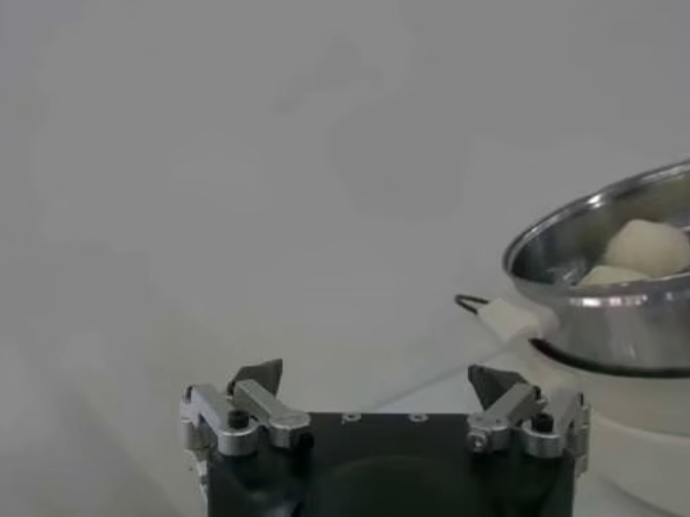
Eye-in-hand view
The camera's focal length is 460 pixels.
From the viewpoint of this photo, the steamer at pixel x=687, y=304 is 30.0 centimeters away.
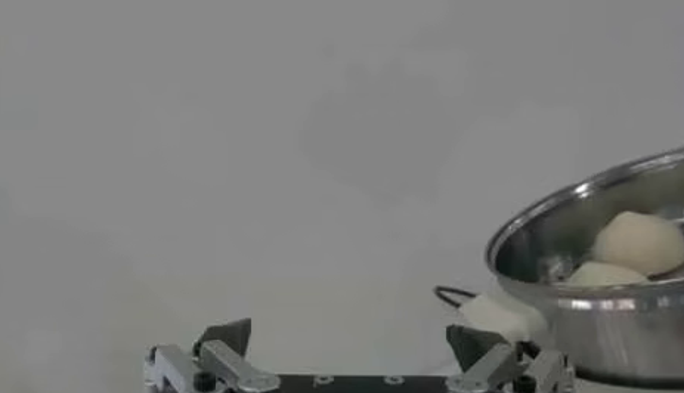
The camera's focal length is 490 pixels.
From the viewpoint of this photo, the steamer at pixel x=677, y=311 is 30.5 centimeters away.
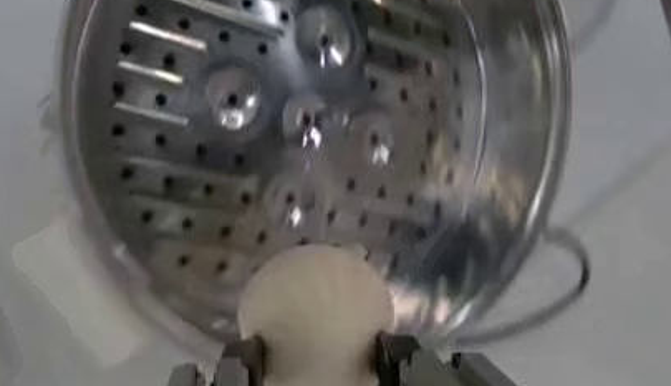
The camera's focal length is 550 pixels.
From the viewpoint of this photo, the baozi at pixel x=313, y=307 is 21.9 centimeters away.
